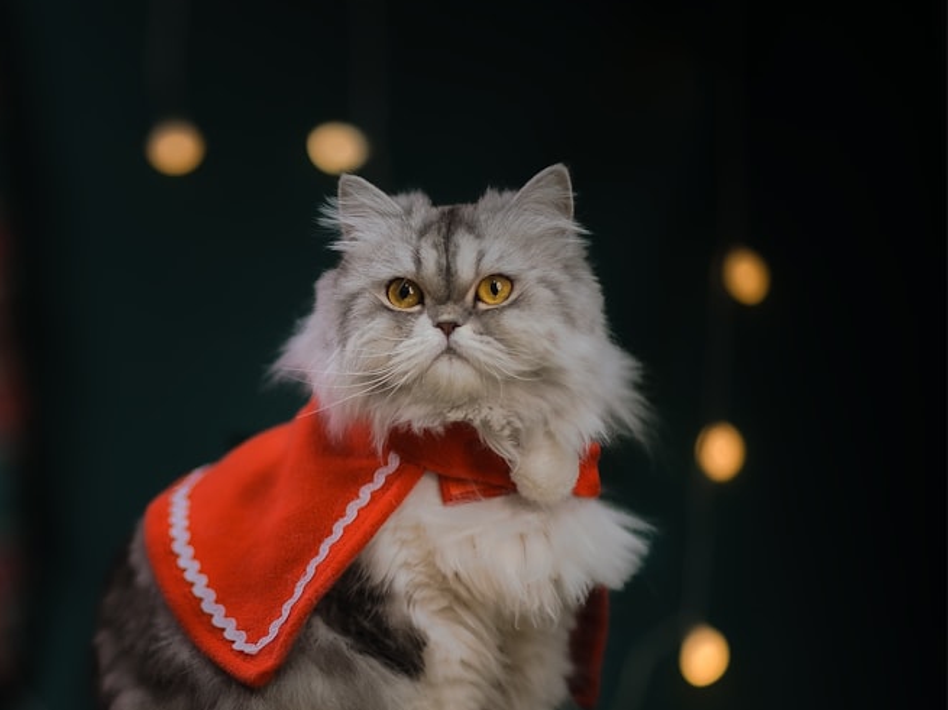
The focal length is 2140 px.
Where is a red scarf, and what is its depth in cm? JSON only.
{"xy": [313, 531], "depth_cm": 105.6}
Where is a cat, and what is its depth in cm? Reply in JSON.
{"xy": [316, 577], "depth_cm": 103.7}
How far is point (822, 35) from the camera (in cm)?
134.6
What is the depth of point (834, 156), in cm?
135.7
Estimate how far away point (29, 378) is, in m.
1.350
